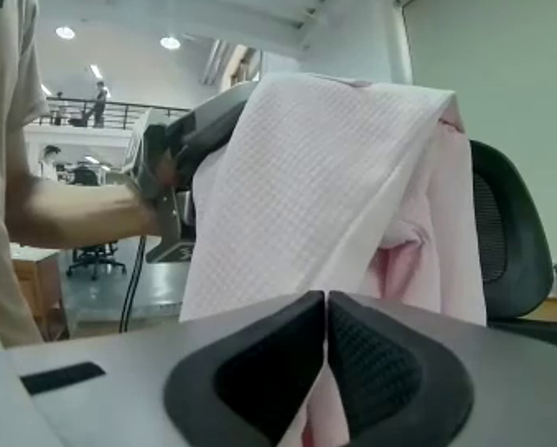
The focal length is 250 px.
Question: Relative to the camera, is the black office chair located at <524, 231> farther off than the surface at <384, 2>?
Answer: no

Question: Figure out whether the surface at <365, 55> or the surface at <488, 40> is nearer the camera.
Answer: the surface at <488, 40>

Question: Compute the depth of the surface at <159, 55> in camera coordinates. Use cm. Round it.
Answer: 602 centimeters

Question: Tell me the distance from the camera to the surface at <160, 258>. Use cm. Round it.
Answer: 24 centimeters

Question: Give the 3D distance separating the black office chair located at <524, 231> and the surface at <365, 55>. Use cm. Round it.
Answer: 179 centimeters

